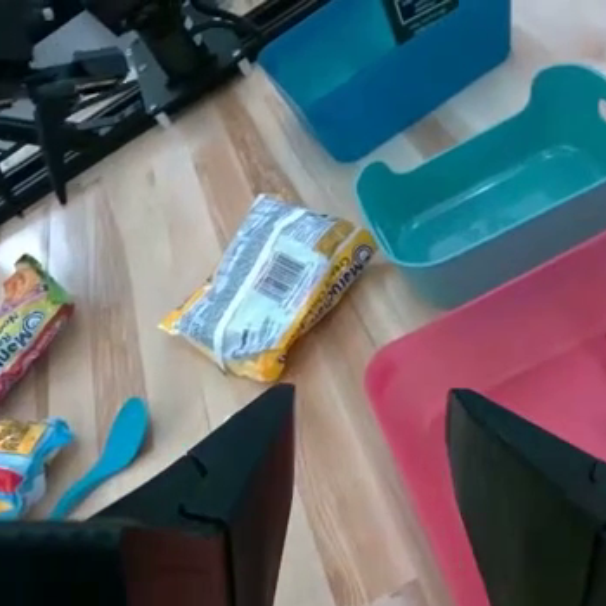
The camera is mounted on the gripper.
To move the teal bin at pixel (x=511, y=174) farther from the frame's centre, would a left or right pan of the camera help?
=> Left
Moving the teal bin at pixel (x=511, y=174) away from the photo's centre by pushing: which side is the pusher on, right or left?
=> Left
